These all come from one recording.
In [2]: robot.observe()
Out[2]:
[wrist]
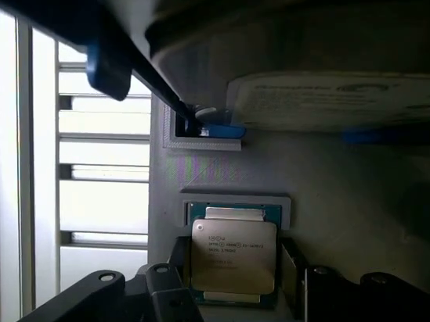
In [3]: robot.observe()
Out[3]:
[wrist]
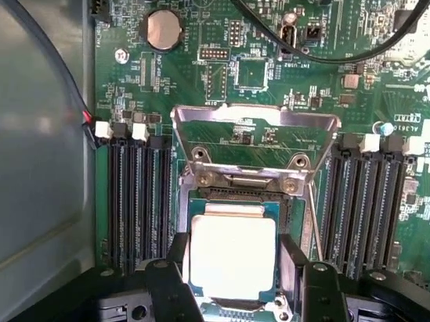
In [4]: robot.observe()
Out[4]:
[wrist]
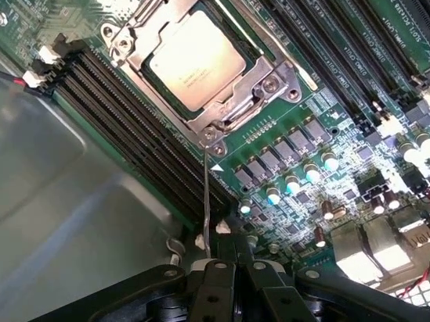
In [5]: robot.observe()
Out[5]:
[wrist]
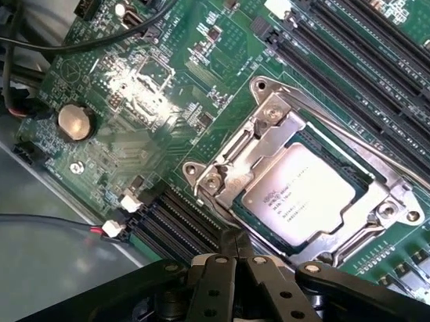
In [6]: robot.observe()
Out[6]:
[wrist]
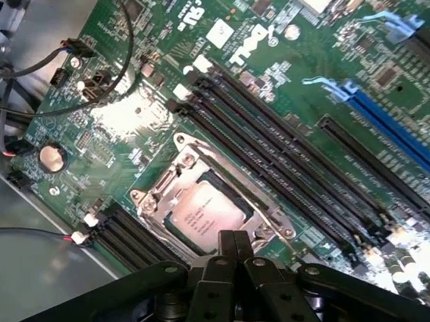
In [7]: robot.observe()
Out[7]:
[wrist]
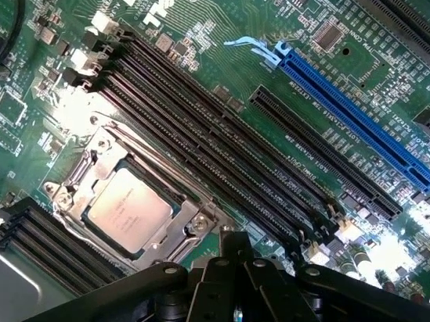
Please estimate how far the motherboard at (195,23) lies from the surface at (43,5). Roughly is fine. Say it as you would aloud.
Eighty-two millimetres
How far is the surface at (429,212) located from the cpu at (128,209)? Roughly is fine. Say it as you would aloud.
One hundred fifty-nine millimetres
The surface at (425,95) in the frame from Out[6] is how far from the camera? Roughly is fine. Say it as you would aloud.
One hundred seventy millimetres
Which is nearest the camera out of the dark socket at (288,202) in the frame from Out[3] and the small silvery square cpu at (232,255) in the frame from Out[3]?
The small silvery square cpu
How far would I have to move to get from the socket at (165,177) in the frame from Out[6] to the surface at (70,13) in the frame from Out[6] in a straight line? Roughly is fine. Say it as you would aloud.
One hundred thirty-six millimetres
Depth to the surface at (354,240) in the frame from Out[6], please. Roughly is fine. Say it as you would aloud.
One hundred ninety-four millimetres
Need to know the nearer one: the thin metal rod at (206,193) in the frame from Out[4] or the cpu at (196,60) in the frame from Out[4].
The cpu
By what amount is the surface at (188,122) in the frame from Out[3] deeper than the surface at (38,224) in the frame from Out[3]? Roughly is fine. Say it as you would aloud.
Thirty-three millimetres
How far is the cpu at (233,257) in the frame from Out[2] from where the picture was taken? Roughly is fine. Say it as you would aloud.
One hundred forty-two millimetres
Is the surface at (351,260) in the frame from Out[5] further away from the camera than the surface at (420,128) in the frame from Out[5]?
Yep
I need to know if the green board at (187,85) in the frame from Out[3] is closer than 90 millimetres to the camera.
Nope
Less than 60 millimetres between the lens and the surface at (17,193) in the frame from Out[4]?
Nope
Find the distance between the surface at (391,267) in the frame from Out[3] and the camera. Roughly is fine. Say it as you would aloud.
One hundred seventy-five millimetres
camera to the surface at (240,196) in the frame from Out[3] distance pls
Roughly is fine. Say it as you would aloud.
One hundred seventy-two millimetres
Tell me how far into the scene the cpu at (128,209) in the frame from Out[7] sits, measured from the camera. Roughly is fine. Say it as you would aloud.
One hundred seventy-five millimetres
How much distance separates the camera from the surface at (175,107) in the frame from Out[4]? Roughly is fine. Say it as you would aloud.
One hundred eighty-seven millimetres
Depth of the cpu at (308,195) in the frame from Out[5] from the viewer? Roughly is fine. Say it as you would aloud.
One hundred forty-nine millimetres
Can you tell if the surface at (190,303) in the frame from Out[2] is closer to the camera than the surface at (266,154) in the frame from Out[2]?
Yep
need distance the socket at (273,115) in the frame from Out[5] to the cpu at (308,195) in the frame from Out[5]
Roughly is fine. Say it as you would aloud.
Forty-two millimetres
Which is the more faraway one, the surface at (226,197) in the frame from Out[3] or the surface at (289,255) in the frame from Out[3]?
The surface at (226,197) in the frame from Out[3]
